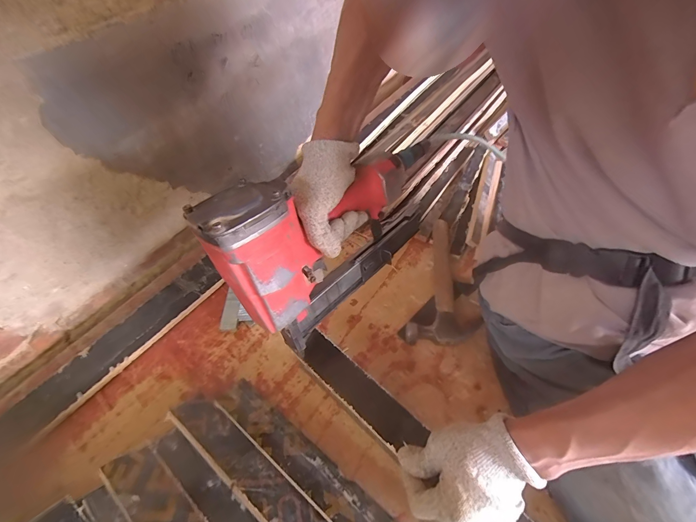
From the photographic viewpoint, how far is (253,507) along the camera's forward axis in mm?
348

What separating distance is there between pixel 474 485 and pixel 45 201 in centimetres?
61.8

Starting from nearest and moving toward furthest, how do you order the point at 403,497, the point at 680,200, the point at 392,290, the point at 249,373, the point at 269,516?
the point at 680,200, the point at 269,516, the point at 403,497, the point at 249,373, the point at 392,290

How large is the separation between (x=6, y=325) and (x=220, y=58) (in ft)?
1.74

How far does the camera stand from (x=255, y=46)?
0.60 m

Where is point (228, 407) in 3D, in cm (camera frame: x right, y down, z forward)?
(-16.0, 19.6, 42.5)

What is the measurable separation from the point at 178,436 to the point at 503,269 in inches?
17.96

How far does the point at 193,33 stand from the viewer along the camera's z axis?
1.621ft

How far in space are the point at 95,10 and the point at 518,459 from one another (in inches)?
26.84

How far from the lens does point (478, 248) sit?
60.1cm

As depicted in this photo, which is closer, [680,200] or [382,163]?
[680,200]

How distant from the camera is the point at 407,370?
0.48 meters

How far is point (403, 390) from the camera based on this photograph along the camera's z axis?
46.7 cm

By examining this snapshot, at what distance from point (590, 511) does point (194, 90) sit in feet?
2.57

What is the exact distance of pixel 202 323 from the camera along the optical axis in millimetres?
541

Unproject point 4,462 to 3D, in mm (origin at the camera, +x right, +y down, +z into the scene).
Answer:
(-443, 260, 408)

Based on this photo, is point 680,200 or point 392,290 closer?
point 680,200

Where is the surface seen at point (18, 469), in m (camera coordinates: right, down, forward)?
(-0.423, 0.268, 0.407)

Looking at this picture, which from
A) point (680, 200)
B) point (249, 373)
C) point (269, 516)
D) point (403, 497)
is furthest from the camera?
point (249, 373)

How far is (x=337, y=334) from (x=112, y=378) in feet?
1.13

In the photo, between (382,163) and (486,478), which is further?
(382,163)

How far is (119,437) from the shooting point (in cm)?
44.3

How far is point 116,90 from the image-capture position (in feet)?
1.45
